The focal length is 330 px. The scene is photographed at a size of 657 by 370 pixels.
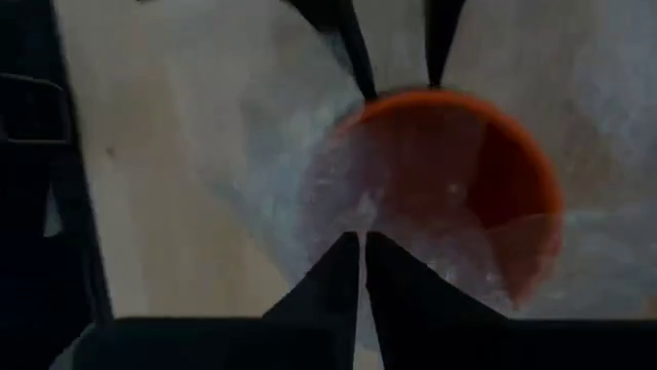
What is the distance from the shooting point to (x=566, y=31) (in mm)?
193

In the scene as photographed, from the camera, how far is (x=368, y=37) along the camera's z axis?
210 mm

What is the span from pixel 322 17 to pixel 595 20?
16.6 centimetres

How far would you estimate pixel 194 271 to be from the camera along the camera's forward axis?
0.248m

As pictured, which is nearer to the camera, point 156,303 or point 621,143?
point 621,143

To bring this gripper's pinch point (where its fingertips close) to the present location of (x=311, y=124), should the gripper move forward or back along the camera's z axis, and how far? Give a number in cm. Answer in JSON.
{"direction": "forward", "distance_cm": 11.3}

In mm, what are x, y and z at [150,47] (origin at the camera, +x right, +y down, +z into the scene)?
(-128, -98, 233)

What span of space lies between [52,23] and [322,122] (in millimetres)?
215

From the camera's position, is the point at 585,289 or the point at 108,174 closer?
the point at 585,289

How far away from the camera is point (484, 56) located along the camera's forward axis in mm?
201

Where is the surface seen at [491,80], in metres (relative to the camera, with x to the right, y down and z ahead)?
(0.098, -0.065, 0.202)

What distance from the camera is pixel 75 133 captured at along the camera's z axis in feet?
0.823

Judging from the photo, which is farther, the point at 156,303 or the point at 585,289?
the point at 156,303

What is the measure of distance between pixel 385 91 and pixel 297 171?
77 millimetres

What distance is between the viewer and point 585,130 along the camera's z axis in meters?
0.197

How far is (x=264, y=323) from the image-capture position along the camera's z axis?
0.109 ft

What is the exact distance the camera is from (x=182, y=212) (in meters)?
0.244

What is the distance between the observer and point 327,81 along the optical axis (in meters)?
0.217

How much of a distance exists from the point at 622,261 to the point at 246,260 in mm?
242

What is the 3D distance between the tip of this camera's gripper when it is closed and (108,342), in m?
0.083

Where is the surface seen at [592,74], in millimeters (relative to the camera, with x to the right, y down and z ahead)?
(153, -66, 193)

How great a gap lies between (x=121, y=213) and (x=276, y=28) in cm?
17.9

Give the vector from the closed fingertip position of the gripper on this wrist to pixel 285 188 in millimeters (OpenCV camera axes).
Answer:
(-42, -17, 120)

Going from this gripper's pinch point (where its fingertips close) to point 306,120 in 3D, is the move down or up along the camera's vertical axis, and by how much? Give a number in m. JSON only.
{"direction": "up", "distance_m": 0.062}

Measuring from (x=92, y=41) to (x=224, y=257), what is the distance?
0.603 feet
